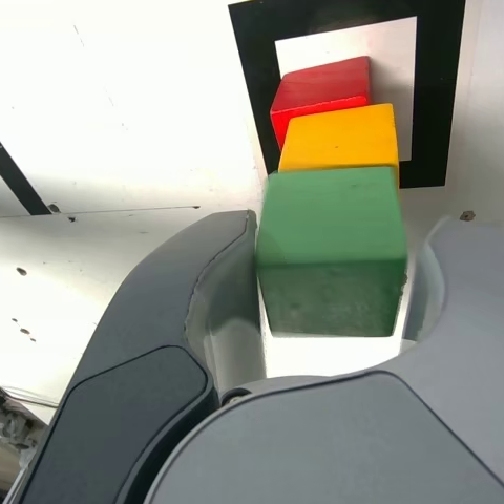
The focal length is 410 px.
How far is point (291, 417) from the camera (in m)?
0.057
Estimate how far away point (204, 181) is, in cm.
25.3
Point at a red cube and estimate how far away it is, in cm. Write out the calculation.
Position in the image: (333, 86)
Edge pixels: (271, 117), (367, 69)
Apparent size = √((367 - 271)² + (117 - 69)²) = 107 px
Physical size ≈ 4.6 cm
Depth = focal length × physical size / apparent size = 410 × 4.6 / 107 = 17.6 cm
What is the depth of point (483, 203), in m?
0.226
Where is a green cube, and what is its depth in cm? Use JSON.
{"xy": [331, 256], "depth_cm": 10.3}
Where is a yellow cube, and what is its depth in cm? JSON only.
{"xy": [352, 137], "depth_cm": 14.5}
